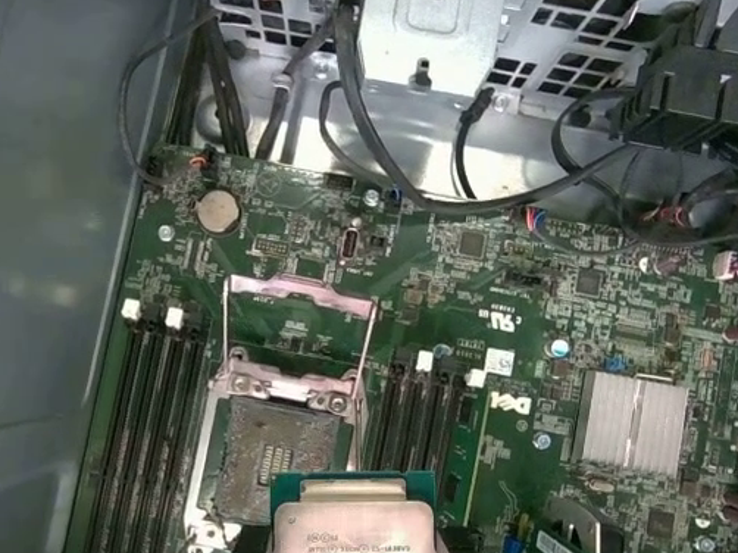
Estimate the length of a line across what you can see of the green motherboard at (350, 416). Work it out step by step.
Real size ≈ 30.2 cm
Edges: (104, 375), (734, 482)
Apparent size = √((734 - 104)² + (482 - 375)²) = 639 px
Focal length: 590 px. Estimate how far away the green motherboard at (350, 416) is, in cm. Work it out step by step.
Distance = focal length · real size / apparent size = 590 · 30.2 / 639 = 27.9 cm
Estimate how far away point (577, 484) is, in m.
0.272
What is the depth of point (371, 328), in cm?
27.9
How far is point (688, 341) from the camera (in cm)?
27.6
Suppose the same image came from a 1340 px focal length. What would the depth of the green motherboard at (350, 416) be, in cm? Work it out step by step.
Distance = focal length · real size / apparent size = 1340 · 30.2 / 639 = 63.3 cm
